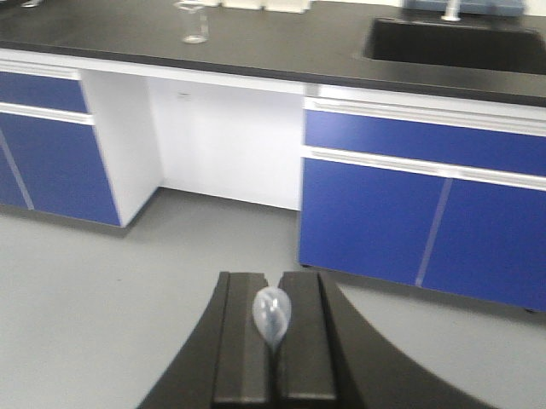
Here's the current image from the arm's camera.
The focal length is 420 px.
Is point 78,346 nearer to the camera than point 278,293, or the other way round?
point 278,293

Which is closest to the camera between point 392,330 and point 184,98?
point 392,330

Depth reading at point 335,126?
1.07m

Kindly provide the distance between the grey floor at 129,290 and point 78,346.
0.23m

Work out how far the grey floor at 129,290 is from the camera's viewpoint.
1.40m

